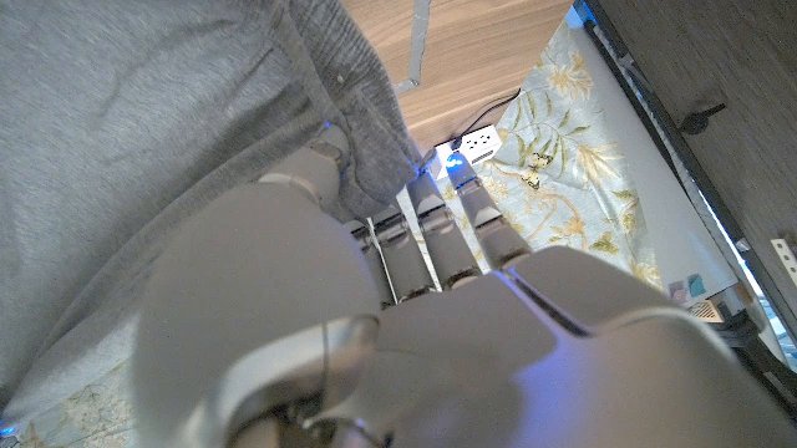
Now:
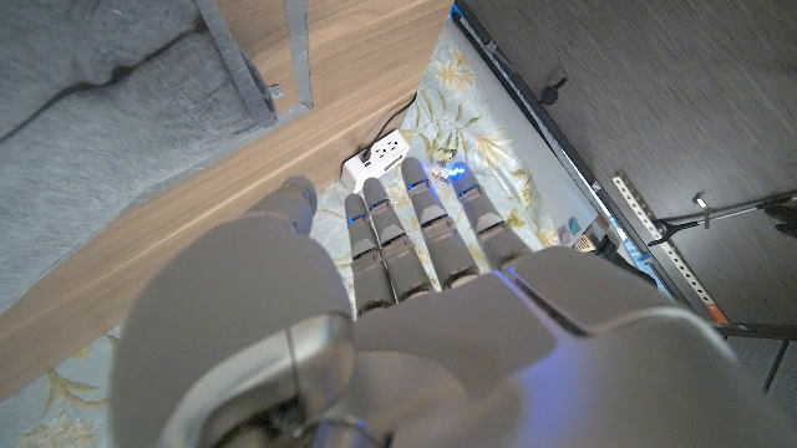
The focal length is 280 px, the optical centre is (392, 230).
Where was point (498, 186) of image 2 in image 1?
[594, 203]
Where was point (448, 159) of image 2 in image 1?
[542, 165]
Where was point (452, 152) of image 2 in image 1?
[548, 158]
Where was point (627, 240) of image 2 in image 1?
[778, 327]
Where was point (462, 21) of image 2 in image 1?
[595, 31]
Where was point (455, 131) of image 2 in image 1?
[555, 137]
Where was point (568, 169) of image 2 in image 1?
[703, 216]
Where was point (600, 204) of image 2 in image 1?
[745, 270]
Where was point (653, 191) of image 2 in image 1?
out of view
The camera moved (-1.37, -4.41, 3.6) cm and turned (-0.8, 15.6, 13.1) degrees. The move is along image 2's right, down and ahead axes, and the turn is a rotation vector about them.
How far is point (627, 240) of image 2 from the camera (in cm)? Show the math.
In image 1: (778, 327)
Lens distortion: small
Corrected for the turn = (778, 327) rotated by (0.8, -15.6, -13.1) degrees = (621, 239)
Shift in x = 621 - 627 = -6 px, too small to triangulate
Depth by eye ≈ 160.8 cm
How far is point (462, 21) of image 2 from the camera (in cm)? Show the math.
In image 1: (595, 31)
Lens distortion: small, but non-square pixels can throw off triangulation
Depth by eye ≈ 162.5 cm
